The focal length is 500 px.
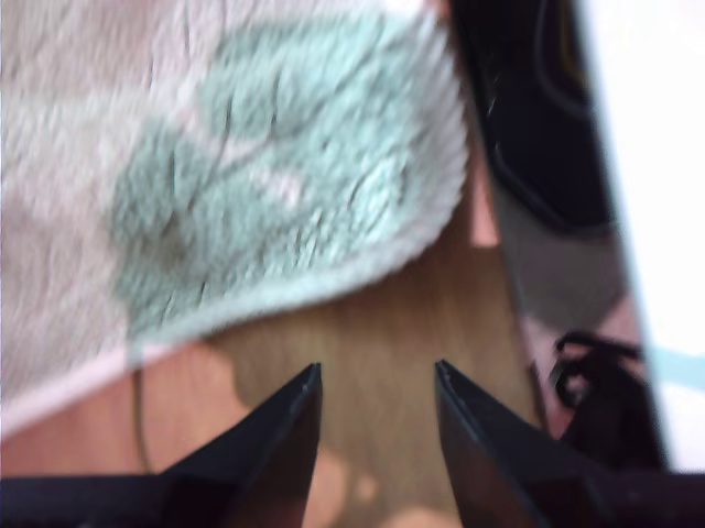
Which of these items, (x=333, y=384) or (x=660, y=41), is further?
(x=333, y=384)

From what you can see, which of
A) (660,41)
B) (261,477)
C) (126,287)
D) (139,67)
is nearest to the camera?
(261,477)

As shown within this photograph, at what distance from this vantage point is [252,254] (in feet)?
0.505

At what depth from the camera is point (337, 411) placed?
0.176 meters

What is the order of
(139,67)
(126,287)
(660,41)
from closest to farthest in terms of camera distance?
(660,41)
(139,67)
(126,287)

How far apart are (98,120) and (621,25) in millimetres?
153

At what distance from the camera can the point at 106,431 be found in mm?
206

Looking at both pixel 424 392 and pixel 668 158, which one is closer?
pixel 668 158

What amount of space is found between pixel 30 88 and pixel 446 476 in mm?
188

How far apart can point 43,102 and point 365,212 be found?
112 mm

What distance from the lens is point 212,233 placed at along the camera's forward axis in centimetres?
15.7

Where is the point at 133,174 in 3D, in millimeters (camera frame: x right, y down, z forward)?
(-73, -31, 162)

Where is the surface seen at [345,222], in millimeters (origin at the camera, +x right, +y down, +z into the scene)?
(-4, -13, 138)

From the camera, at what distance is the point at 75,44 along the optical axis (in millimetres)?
157

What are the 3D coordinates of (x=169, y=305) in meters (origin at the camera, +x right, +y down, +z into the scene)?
(-0.068, 0.013, 0.178)

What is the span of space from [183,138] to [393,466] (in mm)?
130

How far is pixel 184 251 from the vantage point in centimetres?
16.5

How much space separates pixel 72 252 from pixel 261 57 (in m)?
0.103

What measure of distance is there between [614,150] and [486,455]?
0.091 meters

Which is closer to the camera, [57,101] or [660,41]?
[660,41]

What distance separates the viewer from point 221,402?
0.188m

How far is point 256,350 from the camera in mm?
179

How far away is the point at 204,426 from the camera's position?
0.192 m
